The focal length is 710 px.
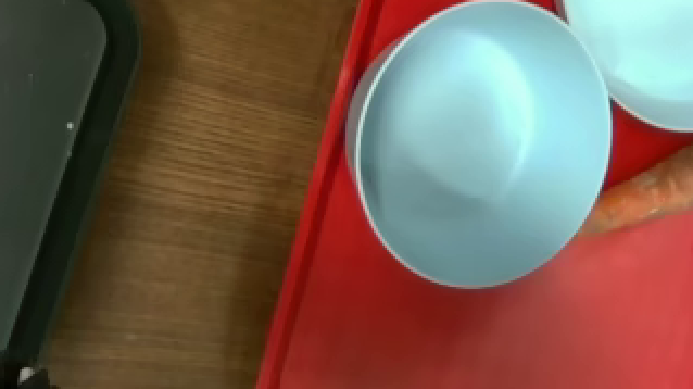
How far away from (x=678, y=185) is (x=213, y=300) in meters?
0.235

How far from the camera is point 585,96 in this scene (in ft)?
0.990

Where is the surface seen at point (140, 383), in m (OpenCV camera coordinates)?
(-0.087, 0.079, 0.310)

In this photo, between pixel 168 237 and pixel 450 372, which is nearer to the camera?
pixel 168 237

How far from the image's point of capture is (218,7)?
0.283 meters

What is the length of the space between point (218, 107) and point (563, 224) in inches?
6.21

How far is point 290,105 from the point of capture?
30.2cm

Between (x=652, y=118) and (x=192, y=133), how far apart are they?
0.740 feet

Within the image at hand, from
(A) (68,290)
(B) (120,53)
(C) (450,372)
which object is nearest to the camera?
(B) (120,53)

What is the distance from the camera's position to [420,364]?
353mm

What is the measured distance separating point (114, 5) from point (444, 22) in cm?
13.3

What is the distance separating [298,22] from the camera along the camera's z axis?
0.295 m

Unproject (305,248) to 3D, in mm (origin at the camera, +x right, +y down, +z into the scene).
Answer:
(-17, 23, 310)

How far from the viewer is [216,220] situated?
11.97 inches

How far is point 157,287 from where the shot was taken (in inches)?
11.90

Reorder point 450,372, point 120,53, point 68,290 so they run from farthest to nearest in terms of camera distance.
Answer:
point 450,372 > point 68,290 > point 120,53

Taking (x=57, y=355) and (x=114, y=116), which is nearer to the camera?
(x=114, y=116)

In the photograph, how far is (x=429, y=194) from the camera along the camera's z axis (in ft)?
1.077

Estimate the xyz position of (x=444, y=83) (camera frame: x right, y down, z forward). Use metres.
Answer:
(0.045, -0.051, 0.318)

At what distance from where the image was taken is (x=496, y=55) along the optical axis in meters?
0.316

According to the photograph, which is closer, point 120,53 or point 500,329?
point 120,53

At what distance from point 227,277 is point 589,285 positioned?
0.643 feet

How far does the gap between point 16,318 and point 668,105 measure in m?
0.319
